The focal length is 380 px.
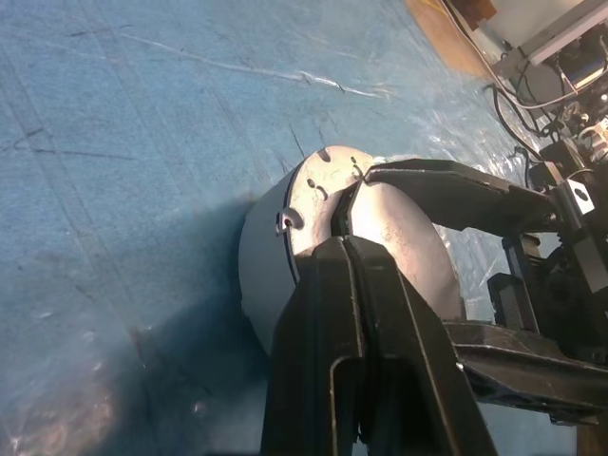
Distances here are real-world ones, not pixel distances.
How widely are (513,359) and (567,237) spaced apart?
0.204ft

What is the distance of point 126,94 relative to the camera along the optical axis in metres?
0.13

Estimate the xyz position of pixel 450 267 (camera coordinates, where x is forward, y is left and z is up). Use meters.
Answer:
(0.139, -0.055, -0.014)

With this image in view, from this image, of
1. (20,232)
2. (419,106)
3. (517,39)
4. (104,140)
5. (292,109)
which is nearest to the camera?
(20,232)

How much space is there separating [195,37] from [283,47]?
69 mm

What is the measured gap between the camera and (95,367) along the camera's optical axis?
8.7cm

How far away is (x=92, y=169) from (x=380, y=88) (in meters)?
0.25

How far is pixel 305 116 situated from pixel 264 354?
0.14 meters

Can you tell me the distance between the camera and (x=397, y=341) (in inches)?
2.43

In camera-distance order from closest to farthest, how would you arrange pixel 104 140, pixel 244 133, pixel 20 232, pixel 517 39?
pixel 20 232 < pixel 104 140 < pixel 244 133 < pixel 517 39

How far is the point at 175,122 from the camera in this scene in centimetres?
14.1

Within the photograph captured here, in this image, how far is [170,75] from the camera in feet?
0.49

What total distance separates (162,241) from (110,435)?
2.08 inches

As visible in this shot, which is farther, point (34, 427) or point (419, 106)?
point (419, 106)

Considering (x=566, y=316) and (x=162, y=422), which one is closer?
(x=162, y=422)

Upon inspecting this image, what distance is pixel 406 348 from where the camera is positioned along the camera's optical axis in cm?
6.0

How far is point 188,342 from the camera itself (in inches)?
4.15

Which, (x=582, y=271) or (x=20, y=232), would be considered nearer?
(x=20, y=232)

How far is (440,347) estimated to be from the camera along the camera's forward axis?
62 mm

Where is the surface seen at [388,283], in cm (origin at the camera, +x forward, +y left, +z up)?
(7.4, -1.6, -1.1)

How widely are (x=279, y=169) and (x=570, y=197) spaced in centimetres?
11.6

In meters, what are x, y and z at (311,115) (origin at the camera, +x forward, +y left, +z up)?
(0.211, -0.004, 0.065)

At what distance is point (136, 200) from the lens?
115 millimetres
